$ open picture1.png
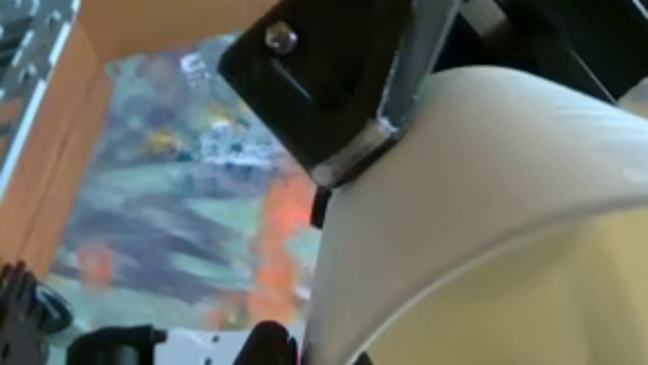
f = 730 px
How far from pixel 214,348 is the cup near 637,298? 0.421 m
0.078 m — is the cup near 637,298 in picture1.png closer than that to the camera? no
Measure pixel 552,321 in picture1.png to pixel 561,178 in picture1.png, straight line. 0.069 m
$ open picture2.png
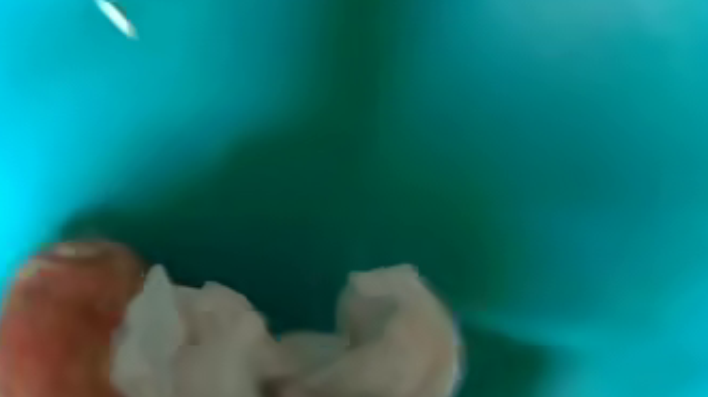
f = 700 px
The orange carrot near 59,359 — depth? 0.096 m
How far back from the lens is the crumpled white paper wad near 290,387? 0.087 m
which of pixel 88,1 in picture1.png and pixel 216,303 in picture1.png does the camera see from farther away pixel 216,303 in picture1.png
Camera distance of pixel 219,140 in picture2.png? 0.105 m
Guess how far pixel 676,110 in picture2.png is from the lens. 0.100 m
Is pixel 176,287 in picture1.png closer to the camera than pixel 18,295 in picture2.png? no
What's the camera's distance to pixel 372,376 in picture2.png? 0.090 m
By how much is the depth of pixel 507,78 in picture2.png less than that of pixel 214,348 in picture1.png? 0.418 m
